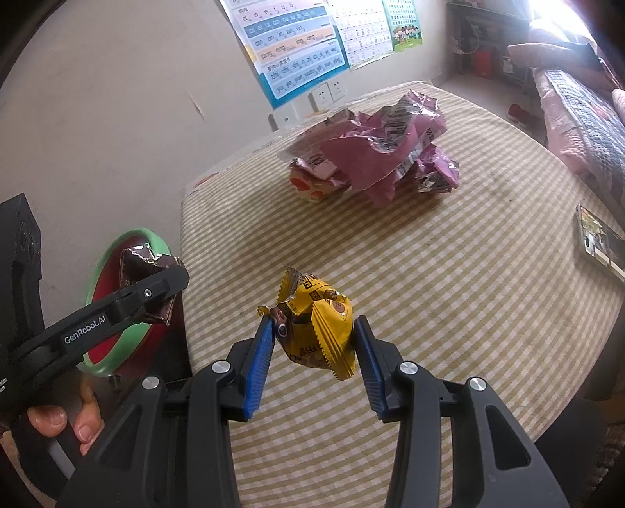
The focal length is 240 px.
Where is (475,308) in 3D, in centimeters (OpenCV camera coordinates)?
(12.4, 3.4, 15.1)

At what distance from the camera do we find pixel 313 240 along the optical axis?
23.0cm

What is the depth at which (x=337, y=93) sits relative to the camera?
0.718m

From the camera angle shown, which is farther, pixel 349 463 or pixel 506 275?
pixel 506 275

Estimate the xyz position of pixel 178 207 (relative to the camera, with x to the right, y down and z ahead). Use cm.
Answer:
(-35.4, -14.7, 55.2)

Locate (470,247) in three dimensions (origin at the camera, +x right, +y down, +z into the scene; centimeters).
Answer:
(13.7, -1.4, 17.7)

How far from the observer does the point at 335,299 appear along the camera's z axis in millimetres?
114

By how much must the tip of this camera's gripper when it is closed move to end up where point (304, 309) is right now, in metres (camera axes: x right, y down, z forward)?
(-0.005, -0.015, -0.017)

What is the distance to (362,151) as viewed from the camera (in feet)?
0.604

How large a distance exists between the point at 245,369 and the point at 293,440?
0.371ft

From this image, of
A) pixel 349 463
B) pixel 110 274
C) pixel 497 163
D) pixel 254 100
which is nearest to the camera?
pixel 349 463

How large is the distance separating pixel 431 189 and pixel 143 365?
382mm

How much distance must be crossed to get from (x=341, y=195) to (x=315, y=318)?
0.179 meters

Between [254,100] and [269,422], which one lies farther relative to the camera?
[254,100]

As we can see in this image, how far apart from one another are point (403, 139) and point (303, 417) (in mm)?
232

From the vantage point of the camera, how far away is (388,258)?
7.73 inches

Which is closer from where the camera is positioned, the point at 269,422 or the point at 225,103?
the point at 269,422

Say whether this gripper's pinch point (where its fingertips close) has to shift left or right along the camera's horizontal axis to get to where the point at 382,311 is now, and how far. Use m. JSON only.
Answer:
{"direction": "right", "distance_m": 0.052}

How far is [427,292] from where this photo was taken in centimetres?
17.1

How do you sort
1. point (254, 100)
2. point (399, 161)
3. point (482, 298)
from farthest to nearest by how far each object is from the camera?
point (254, 100), point (399, 161), point (482, 298)

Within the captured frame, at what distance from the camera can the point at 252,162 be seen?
1.126ft

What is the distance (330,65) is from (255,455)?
3.198 feet

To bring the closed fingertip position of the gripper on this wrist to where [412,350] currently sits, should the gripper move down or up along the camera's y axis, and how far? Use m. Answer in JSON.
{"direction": "down", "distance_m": 0.026}

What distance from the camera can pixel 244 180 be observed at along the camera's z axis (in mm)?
322

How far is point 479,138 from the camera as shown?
0.778ft

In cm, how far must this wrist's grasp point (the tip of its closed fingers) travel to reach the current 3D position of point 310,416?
7.7

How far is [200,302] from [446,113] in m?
0.434
